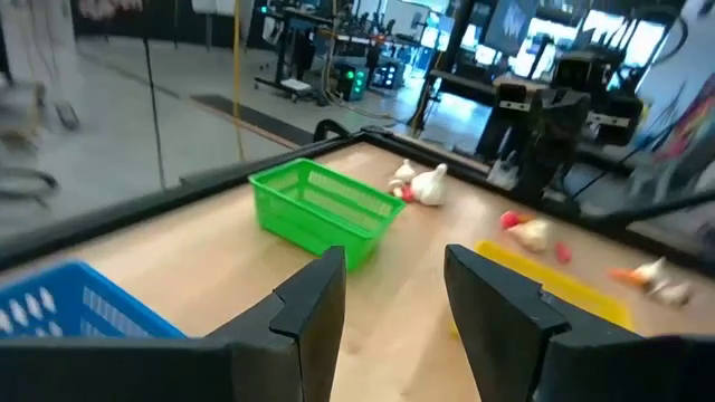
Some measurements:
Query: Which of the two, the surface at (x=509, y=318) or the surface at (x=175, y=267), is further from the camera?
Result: The surface at (x=175, y=267), by depth.
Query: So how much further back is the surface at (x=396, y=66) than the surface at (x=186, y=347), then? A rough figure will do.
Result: By about 15 feet.
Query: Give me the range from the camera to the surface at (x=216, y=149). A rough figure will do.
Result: Looks like 9 feet.
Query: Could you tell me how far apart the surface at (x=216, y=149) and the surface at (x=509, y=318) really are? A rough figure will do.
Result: They're about 9 feet apart.
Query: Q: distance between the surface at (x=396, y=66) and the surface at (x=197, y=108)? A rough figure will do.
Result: It comes to 9 feet.
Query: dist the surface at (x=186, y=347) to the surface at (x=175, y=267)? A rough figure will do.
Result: Straight line: 1 foot.
